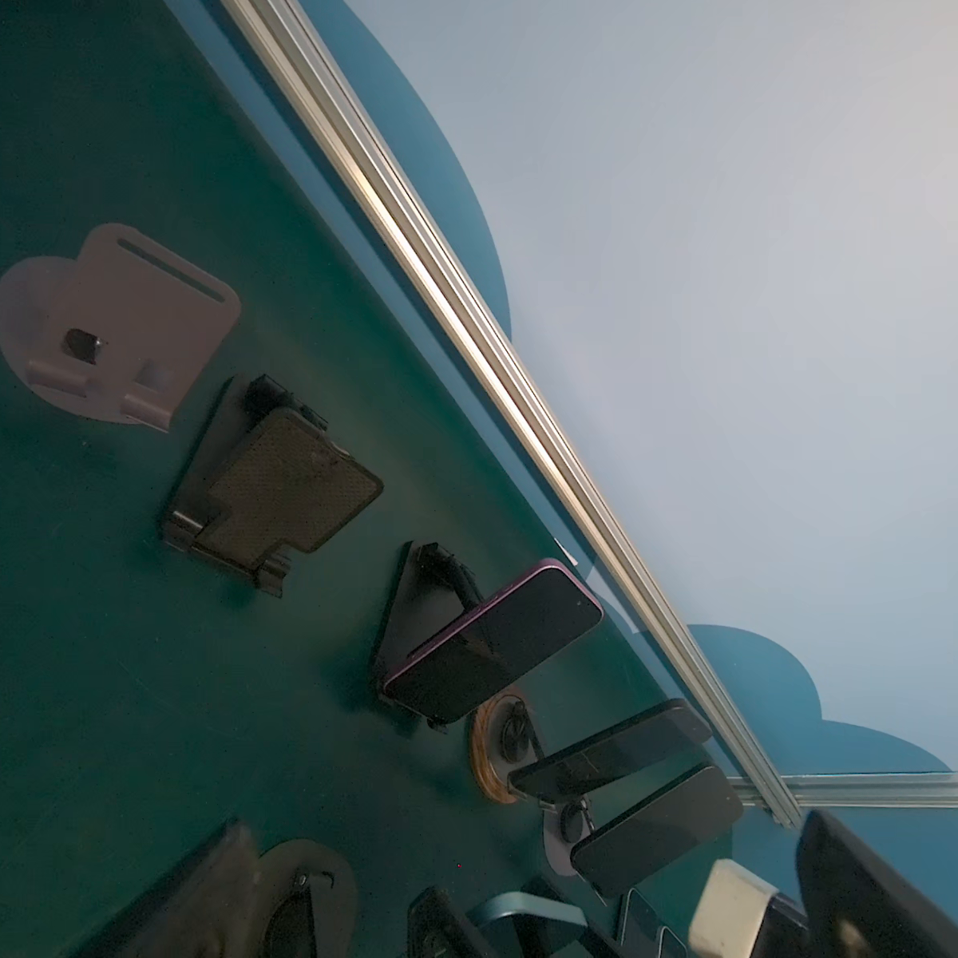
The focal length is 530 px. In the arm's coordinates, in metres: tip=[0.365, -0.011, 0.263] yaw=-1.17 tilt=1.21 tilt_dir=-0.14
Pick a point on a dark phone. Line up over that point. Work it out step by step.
Dark phone: at (540, 613)
Going straight down, the gripper lands at: (42, 836)
Gap right in the picture ≈ 0.186 m
Gap up in the picture ≈ 0.113 m
Picture right, in the arm's axes = (cos(yaw), sin(yaw)) = (cos(-1.17), sin(-1.17)) = (0.390, -0.921)
Picture up, in the arm's axes = (-sin(yaw), cos(yaw)) = (0.921, 0.390)
Move = gap right × picture right + gap up × picture up = 0.186 × (0.390, -0.921) + 0.113 × (0.921, 0.390) = (0.177, -0.127) m
Goal = tip + move = (0.365, -0.011) + (0.177, -0.127) = (0.542, -0.138) m
Distance to move = √(0.177² + (-0.127)²) = 0.218 m
Already lined up (within 0.02 m)? 0.218 ≥ 0.02, so no
